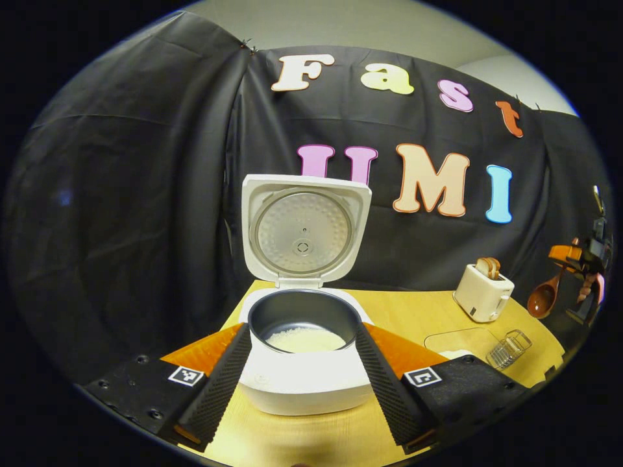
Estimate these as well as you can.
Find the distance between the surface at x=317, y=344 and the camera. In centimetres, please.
34.9 cm

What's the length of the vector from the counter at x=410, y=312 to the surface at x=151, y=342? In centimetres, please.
81.7 cm

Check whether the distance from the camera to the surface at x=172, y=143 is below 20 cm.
no

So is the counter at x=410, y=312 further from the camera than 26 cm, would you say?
yes

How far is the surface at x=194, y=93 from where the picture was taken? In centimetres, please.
45.5 cm

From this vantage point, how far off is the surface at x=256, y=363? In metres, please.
0.183 m

